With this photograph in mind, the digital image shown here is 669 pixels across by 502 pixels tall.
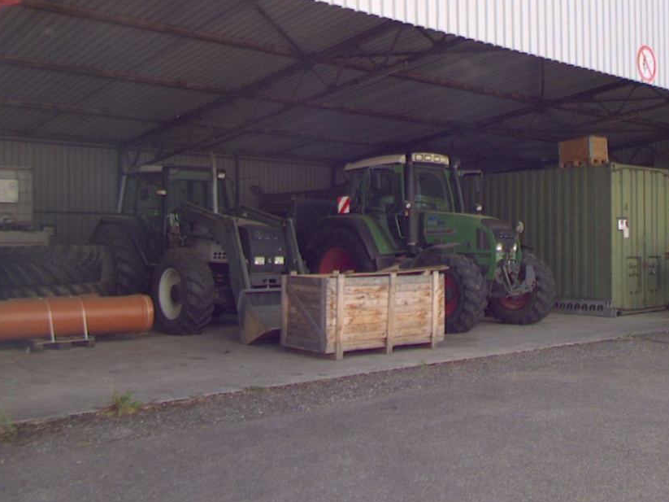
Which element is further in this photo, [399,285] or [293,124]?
[293,124]

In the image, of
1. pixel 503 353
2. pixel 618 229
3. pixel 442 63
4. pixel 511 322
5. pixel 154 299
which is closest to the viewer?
pixel 503 353

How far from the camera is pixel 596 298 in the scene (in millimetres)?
15674

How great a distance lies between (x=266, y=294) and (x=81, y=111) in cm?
923

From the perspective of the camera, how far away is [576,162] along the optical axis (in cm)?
1602

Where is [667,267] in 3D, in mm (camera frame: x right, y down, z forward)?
(6996, 332, 16752)

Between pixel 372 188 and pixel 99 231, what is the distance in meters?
4.90

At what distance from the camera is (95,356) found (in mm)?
10024

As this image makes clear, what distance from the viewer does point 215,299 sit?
12.8 meters

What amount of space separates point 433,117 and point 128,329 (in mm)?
12637

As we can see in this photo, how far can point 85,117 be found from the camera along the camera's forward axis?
19814 mm

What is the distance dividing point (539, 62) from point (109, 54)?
356 inches

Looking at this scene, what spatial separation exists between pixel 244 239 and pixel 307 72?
615 centimetres

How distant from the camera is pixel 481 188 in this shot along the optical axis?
48.4 ft

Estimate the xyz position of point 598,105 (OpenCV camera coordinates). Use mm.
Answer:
(7298, -3865, 21996)

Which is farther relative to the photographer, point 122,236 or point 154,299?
point 122,236

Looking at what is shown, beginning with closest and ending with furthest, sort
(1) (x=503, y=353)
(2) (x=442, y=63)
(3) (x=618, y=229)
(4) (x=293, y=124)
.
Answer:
(1) (x=503, y=353) → (3) (x=618, y=229) → (2) (x=442, y=63) → (4) (x=293, y=124)

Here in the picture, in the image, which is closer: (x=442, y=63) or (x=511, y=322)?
(x=511, y=322)

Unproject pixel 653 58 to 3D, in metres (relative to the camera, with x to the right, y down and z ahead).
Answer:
(5.12, -2.98, 12.74)

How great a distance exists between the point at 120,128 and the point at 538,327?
12761mm

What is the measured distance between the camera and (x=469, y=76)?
18.3 m

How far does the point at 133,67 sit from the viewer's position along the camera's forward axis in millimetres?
16090

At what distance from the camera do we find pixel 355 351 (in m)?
10.2
